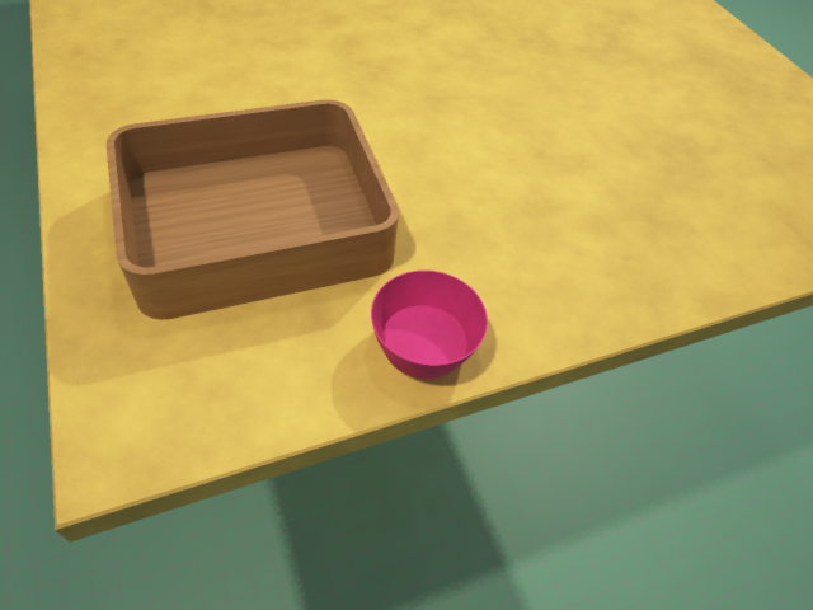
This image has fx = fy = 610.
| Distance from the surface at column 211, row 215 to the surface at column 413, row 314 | 20.4 cm |
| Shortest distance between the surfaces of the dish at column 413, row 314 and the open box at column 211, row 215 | 3.4 cm |
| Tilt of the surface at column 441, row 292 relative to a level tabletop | 73° |
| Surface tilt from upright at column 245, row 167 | 90° |
